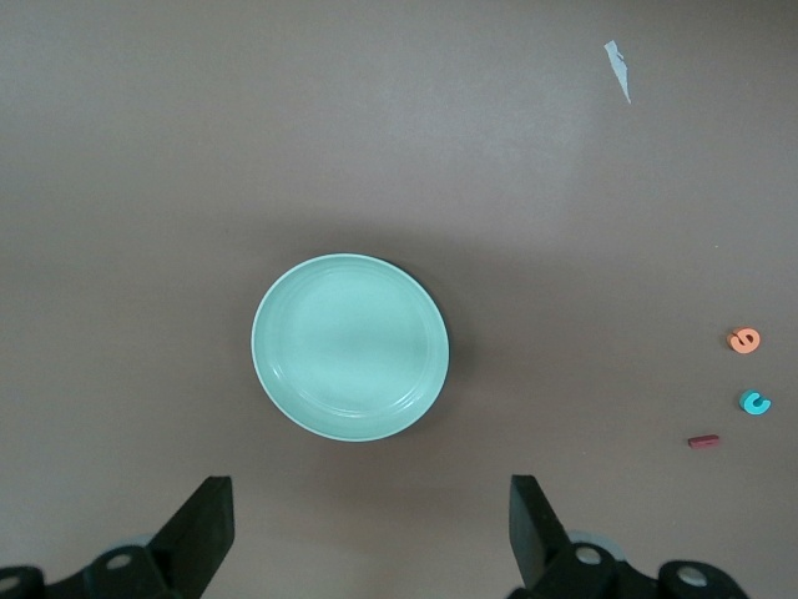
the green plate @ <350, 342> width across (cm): 19.5
